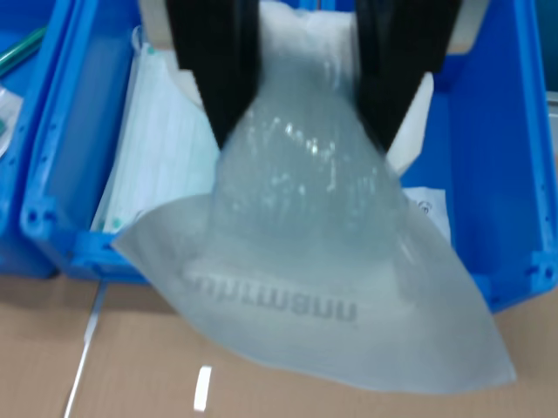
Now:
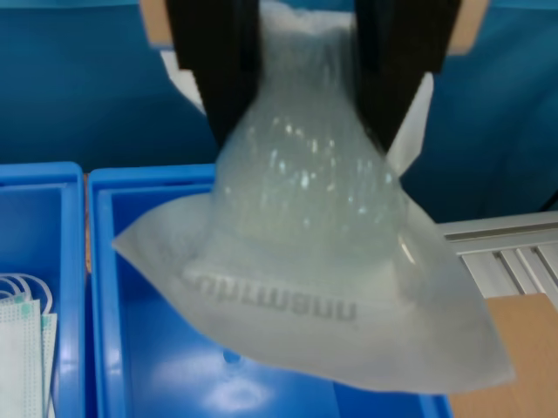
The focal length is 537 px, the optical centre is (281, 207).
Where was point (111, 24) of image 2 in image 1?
out of view
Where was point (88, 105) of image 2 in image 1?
out of view
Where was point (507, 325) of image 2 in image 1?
out of view
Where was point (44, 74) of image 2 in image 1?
out of view
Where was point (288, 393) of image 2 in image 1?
[414, 167]
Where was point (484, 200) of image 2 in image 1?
out of view
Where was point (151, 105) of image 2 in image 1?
out of view
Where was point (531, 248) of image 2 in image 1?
out of view
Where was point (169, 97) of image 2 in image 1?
out of view
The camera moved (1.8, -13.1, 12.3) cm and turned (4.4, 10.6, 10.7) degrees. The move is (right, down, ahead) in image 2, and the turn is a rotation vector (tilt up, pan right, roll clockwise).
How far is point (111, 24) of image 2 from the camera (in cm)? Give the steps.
Same point in image 1: out of view, so can't triangulate
Depth by eye ≈ 37.7 cm
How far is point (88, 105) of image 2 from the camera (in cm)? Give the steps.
Same point in image 1: out of view, so can't triangulate
Depth by eye ≈ 42.6 cm
